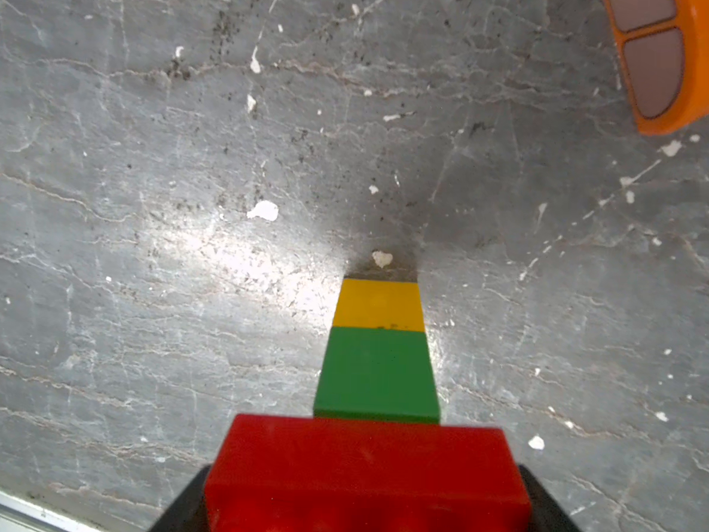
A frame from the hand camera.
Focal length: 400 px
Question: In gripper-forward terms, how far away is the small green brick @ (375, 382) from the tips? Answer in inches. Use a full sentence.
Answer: The small green brick @ (375, 382) lies ahead of the gripper tips, along the gripper axis, by 0.8 inches.

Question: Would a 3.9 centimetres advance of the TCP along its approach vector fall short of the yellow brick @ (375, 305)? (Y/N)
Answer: Y

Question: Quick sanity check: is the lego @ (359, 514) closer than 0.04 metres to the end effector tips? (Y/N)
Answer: Y

